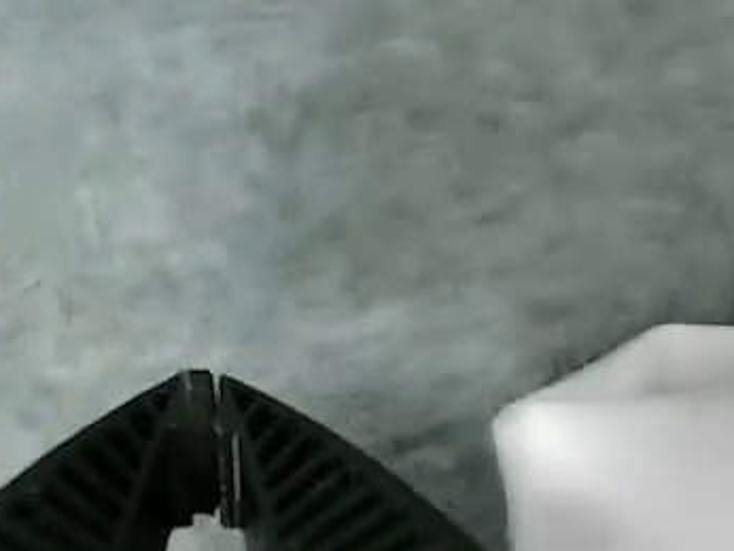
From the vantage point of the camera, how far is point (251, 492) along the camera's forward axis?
105mm

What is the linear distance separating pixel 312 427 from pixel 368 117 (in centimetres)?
4.7

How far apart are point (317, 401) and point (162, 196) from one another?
0.04 meters

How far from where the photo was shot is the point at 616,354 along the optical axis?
0.15 metres

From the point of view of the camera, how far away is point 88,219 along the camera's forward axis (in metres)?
0.14

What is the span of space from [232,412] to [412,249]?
42mm

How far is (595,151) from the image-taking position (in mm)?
142

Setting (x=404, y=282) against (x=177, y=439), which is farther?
(x=404, y=282)

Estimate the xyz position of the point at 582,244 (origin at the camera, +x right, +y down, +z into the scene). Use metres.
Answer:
(0.031, -0.005, 0.146)

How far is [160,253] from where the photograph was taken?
0.14 m

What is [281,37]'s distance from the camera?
5.22 inches

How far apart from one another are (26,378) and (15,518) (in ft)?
0.16

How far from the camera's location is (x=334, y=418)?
15.0 centimetres

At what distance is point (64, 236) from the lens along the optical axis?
13.7 cm

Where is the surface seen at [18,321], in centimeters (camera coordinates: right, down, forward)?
(-5.2, 0.7, 13.9)

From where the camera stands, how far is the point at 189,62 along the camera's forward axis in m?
0.13

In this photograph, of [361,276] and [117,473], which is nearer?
[117,473]

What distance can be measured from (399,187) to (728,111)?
0.155 ft

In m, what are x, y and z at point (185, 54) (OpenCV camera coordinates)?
(-0.025, -0.031, 0.132)
